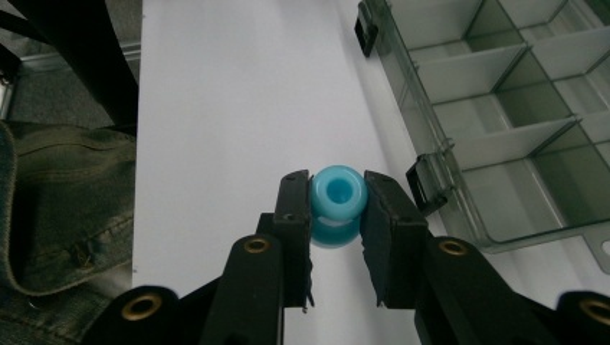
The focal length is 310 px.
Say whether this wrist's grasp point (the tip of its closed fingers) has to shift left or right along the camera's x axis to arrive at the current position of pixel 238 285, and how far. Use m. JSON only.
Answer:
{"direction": "left", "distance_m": 0.021}

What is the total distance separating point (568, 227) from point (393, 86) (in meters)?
0.120

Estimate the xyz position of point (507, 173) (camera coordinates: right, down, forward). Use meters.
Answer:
(0.118, 0.000, 0.180)

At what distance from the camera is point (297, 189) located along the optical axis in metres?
0.084

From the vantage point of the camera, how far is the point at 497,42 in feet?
0.622

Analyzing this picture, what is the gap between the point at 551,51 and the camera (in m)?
0.175

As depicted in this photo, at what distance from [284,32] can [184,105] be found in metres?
0.094

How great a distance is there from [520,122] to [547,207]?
0.051m

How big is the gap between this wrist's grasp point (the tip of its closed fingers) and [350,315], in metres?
0.079

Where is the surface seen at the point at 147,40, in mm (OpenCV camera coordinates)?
(-123, -104, 244)

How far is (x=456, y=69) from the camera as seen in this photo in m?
0.173

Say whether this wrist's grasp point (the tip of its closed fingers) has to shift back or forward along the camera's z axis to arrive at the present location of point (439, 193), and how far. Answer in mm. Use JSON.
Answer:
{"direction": "forward", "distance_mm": 35}

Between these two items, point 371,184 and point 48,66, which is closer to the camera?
point 371,184

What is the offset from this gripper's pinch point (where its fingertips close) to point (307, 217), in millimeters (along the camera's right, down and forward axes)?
(-8, 2, -42)

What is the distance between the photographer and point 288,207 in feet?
0.245

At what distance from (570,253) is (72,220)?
34.6 centimetres

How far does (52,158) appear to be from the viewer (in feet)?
0.945

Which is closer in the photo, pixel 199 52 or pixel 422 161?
pixel 422 161

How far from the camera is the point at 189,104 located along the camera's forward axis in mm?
217

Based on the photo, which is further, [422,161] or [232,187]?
[232,187]

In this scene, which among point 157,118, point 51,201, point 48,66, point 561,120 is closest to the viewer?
point 561,120

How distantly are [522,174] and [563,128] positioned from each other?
36 mm

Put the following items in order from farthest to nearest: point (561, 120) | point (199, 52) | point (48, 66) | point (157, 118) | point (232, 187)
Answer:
point (48, 66) > point (199, 52) > point (157, 118) > point (232, 187) > point (561, 120)

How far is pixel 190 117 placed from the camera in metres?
0.213

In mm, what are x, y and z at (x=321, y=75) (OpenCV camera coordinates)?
(13, -69, 219)

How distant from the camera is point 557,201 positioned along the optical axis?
0.168 m

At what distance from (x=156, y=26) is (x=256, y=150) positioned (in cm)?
14.6
